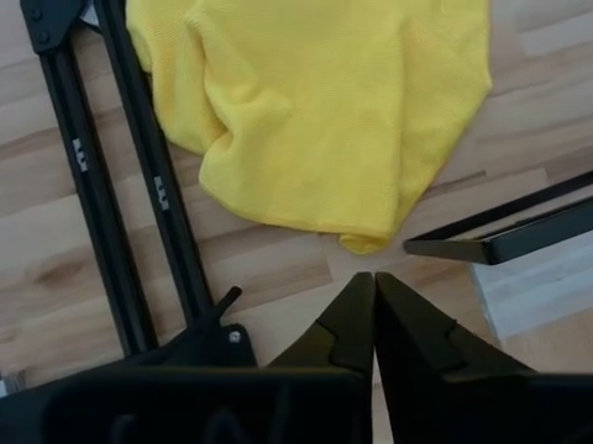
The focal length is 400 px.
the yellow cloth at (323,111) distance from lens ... 13.4 inches.
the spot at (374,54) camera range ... 12.9 inches.
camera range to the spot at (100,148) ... 14.3 inches.
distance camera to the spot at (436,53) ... 12.8 inches.
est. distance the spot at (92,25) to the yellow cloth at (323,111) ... 8.3 inches.
